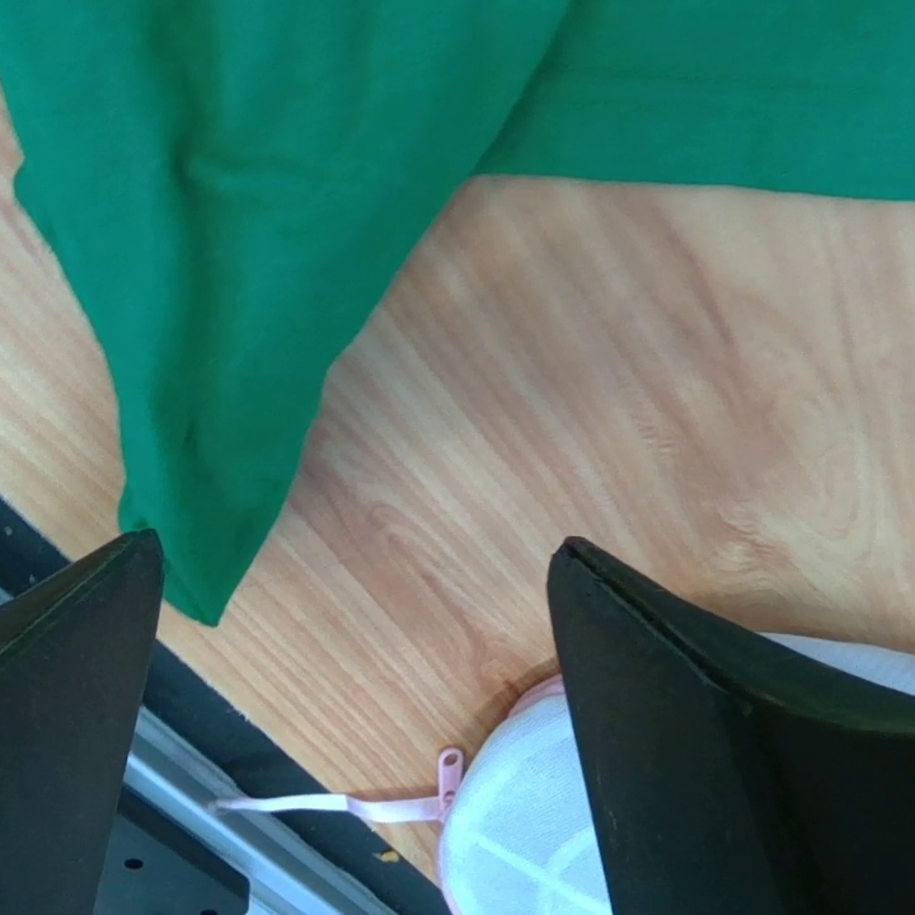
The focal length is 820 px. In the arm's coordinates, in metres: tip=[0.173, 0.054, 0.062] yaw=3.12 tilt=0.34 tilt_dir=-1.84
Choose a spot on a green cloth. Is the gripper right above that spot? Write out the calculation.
Green cloth: pixel (254, 131)
Going straight down, the gripper lands at: (334, 413)
Gap right in the picture ≈ -0.013 m
Gap up in the picture ≈ 0.066 m
Picture right, in the arm's axes = (cos(yaw), sin(yaw)) = (cos(3.12), sin(3.12)) = (-1.000, 0.022)
Picture up, in the arm's axes = (-sin(yaw), cos(yaw)) = (-0.022, -1.000)
Move = gap right × picture right + gap up × picture up = -0.013 × (-1.000, 0.022) + 0.066 × (-0.022, -1.000) = (0.012, -0.066) m
Goal = tip + move = (0.173, 0.054) + (0.012, -0.066) = (0.185, -0.012) m
Length of the move = √(0.012² + (-0.066)²) = 0.067 m
Lined up (within 0.02 m)? 0.067 ≥ 0.02, so no
